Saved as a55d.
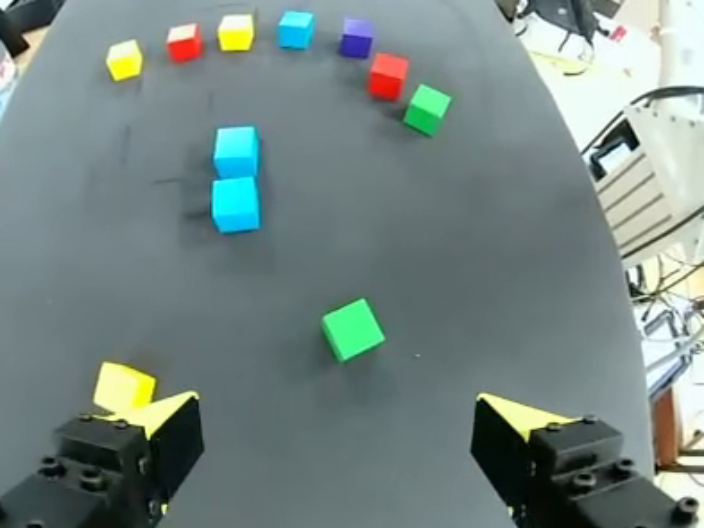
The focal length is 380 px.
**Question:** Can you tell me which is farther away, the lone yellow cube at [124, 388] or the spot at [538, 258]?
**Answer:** The spot at [538, 258].

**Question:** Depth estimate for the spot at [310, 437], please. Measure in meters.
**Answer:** 0.233 metres.

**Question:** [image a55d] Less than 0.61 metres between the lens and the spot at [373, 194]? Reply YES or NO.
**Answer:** YES.

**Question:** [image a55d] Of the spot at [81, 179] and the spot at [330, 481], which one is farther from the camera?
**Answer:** The spot at [81, 179].

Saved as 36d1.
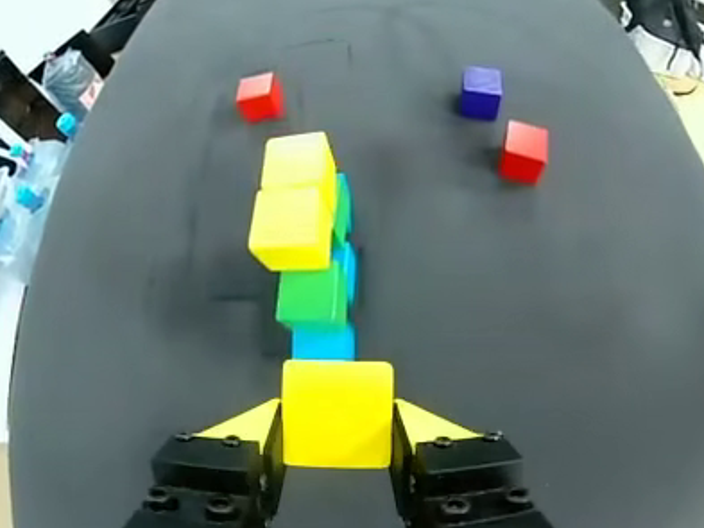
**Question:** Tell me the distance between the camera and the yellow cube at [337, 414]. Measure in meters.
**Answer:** 0.109 metres.

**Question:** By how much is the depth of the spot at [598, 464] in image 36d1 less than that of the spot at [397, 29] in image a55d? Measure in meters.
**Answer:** 0.206 metres.

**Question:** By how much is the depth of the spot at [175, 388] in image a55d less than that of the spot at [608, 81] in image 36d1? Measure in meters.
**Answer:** 0.048 metres.

